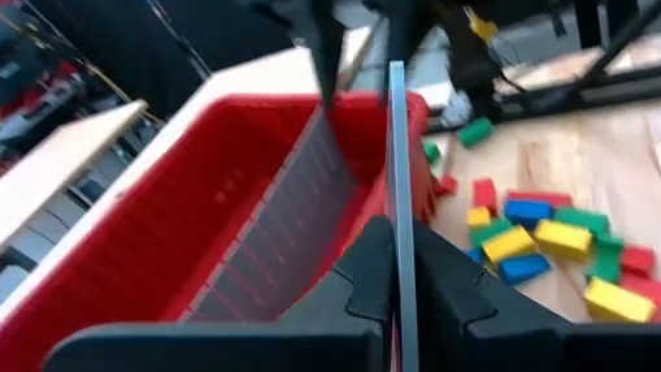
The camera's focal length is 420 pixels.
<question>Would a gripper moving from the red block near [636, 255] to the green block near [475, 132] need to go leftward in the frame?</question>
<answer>yes</answer>
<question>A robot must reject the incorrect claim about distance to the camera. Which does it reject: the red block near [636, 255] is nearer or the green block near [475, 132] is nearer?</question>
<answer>the green block is nearer</answer>
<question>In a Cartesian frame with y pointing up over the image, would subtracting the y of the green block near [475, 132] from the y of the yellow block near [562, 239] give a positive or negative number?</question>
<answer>negative</answer>
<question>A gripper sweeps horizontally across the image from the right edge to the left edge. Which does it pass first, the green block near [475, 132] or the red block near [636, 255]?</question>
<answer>the red block</answer>
